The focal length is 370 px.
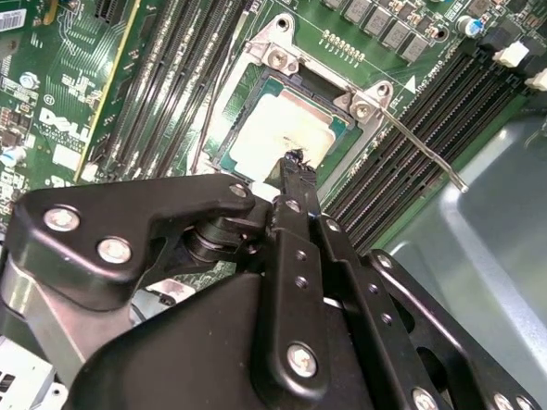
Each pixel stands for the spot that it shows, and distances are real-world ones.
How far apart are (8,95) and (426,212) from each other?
0.747 ft

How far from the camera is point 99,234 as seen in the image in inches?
2.76

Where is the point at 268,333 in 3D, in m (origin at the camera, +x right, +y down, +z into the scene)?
(-0.001, 0.023, 0.066)

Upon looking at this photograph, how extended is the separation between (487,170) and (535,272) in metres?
0.06

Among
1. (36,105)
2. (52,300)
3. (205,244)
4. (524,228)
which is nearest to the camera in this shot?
(52,300)

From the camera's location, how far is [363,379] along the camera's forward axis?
76 millimetres

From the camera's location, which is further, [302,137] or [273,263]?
[302,137]

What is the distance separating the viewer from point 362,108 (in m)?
0.17

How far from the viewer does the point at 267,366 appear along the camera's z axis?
0.06 metres

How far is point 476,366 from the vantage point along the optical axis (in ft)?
0.30

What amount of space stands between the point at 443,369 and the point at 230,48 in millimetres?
147

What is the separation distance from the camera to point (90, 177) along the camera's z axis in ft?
0.58

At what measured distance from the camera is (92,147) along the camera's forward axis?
16.3cm

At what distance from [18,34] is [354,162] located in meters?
0.16

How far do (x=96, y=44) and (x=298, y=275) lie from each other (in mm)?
147

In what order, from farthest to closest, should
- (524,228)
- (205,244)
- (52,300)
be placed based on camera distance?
(524,228) → (205,244) → (52,300)

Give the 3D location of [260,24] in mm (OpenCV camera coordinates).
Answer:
(-6, -79, 159)

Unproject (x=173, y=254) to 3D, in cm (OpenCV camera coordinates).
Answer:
(-2.9, 1.4, 10.6)

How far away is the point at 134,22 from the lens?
132 mm

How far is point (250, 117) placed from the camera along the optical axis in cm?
17.5

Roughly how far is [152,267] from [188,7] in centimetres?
11.7

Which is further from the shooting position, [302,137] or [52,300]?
[302,137]
